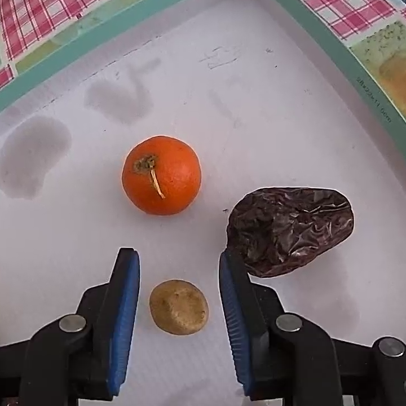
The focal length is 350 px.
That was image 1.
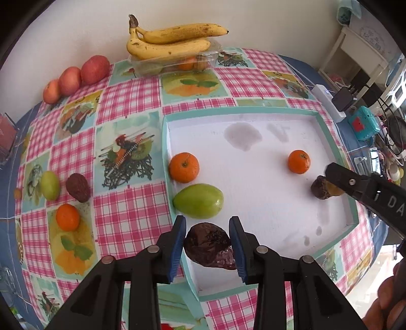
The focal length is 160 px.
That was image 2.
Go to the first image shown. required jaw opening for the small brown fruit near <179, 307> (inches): 1
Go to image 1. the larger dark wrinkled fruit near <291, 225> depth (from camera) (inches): 5
